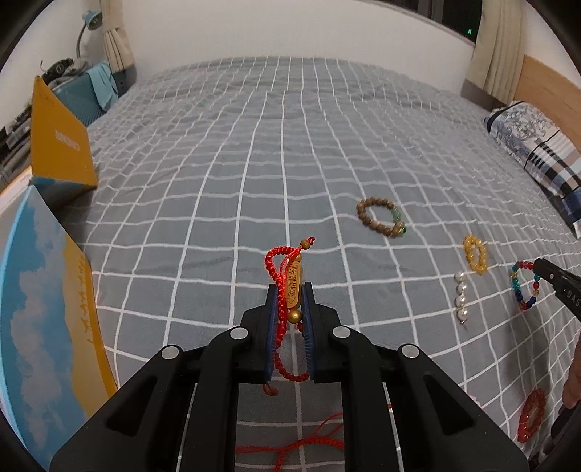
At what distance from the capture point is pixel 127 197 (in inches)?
9.72

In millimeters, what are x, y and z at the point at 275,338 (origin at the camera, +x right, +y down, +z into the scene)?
(-6, 41, 84)

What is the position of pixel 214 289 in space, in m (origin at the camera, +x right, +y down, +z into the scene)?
(-0.060, 0.041, 0.171)

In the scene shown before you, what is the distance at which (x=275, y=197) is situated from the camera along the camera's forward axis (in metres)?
0.245

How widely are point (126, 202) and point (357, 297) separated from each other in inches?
11.80

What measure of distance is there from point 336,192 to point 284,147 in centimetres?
13.6

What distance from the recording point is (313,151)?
33.0 centimetres

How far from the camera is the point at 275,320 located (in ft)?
0.310

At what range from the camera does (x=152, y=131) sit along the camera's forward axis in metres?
0.408

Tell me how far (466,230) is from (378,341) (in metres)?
0.205

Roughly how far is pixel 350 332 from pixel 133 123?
70.4 cm

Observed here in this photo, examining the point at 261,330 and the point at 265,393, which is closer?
the point at 261,330

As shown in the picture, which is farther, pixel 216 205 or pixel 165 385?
pixel 216 205

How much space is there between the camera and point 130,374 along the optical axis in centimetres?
11.4

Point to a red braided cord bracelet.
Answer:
[280, 261]

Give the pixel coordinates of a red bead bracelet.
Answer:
[532, 414]

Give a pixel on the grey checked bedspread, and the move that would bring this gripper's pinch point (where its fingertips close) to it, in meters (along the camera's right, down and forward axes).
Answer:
[254,163], offset (-0.047, -0.137, 0.162)

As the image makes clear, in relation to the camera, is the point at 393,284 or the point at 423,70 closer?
the point at 393,284

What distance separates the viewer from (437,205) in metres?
0.255

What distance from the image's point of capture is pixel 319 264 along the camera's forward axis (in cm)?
19.1
